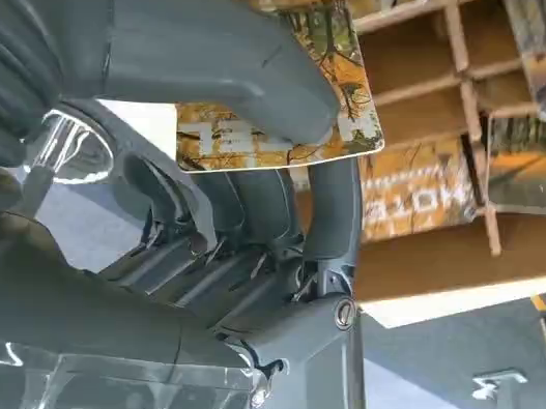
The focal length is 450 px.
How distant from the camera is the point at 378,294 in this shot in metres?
0.192

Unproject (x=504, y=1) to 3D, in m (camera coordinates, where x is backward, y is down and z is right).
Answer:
(-0.131, -0.062, 0.071)

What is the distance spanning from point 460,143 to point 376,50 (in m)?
0.046

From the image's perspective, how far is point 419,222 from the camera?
6.64 inches

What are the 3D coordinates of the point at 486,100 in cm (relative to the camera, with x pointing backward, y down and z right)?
(-14.9, -3.6, 7.4)

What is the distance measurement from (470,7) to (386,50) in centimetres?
3.0

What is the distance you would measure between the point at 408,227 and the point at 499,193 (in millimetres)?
36

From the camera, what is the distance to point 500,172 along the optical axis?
150 millimetres

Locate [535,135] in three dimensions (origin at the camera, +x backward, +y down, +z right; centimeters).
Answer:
(-14.5, -2.4, 9.0)

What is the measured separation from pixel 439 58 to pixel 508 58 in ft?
0.072

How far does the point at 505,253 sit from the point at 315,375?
1292mm

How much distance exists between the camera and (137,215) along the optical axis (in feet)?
5.104

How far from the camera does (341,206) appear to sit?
0.132 metres

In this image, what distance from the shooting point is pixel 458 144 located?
6.36 inches

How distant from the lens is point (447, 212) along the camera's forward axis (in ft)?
0.538

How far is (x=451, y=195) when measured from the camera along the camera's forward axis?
162 mm

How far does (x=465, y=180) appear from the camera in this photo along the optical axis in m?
0.159
